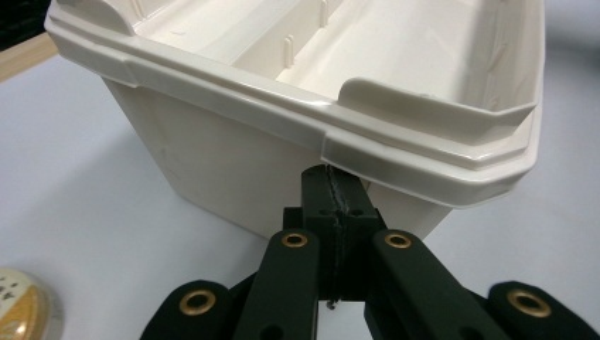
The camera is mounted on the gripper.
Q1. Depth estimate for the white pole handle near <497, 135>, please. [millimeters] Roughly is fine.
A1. There isn't a white pole handle in this view.

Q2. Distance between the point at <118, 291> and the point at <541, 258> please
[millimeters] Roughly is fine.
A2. That's roughly 268 mm.

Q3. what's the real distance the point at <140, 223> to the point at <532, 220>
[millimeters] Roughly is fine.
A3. About 274 mm apart.

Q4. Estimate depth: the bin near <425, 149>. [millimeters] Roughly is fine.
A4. Estimated at 82 mm.

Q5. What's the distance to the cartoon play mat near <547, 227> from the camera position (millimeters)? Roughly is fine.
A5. I don't see a cartoon play mat.

